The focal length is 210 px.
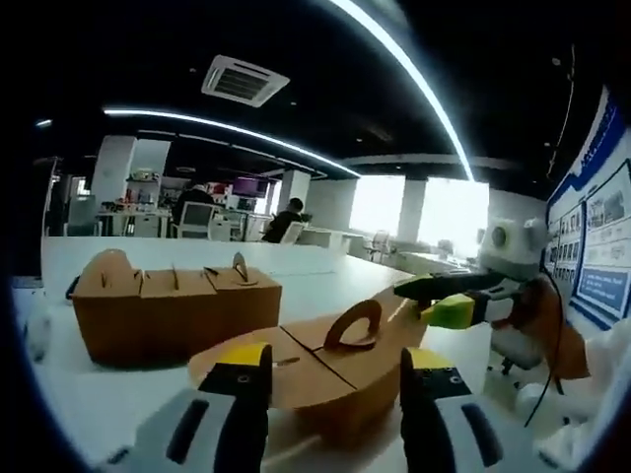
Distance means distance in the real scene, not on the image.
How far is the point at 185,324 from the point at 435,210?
15.506 feet

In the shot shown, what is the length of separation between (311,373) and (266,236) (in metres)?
2.63

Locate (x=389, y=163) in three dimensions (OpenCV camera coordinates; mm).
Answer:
(1306, -2005, 4190)

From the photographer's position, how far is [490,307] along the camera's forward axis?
14.8 centimetres

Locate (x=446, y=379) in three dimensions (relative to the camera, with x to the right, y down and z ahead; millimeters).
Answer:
(50, 55, 68)

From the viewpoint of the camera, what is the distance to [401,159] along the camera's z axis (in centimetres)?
387.6

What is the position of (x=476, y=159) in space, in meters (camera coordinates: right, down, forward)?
(2.682, -1.738, 2.851)

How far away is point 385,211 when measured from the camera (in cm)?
477.9

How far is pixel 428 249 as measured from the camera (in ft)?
13.34

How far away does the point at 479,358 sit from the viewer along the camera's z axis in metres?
0.27

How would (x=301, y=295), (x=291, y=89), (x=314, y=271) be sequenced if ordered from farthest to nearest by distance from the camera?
(x=291, y=89) > (x=314, y=271) > (x=301, y=295)

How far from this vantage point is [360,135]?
3.40 metres

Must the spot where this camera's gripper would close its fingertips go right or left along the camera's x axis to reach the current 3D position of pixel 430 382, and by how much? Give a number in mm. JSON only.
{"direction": "right", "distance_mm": 45}

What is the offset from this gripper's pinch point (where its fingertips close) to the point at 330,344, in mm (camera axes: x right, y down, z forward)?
(2, 21, 28)

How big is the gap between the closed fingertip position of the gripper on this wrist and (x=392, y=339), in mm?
79

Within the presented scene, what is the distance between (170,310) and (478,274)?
0.35m

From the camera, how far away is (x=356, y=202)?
5.20 meters

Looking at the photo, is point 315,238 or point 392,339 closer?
point 392,339

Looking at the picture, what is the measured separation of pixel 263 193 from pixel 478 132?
3.58m

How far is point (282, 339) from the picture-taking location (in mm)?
157

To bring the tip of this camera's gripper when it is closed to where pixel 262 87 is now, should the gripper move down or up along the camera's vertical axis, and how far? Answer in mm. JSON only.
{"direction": "up", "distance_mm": 1995}

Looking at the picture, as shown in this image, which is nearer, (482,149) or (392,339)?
(392,339)

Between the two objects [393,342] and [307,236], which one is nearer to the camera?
[393,342]

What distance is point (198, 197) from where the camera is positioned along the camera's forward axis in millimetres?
2171

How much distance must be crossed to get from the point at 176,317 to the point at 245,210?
3.40 metres

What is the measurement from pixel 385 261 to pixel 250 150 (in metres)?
4.28

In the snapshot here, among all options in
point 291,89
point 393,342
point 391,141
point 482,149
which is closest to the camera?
point 393,342
